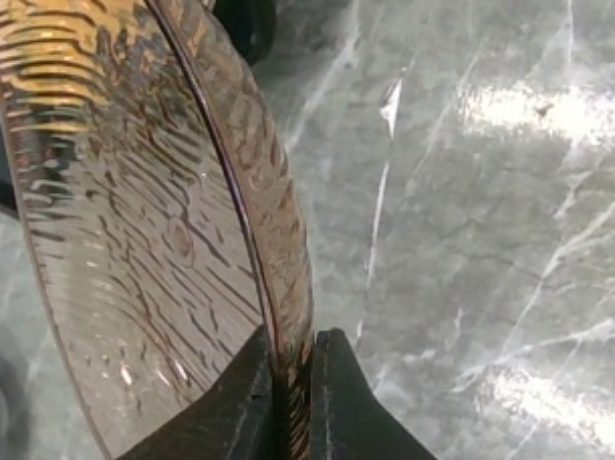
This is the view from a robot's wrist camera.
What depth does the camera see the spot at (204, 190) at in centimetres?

17.1

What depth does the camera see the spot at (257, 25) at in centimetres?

38.1

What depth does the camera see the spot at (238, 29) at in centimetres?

37.8

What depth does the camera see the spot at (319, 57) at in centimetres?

39.7

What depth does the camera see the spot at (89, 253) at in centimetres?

21.9

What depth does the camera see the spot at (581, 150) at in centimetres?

30.1

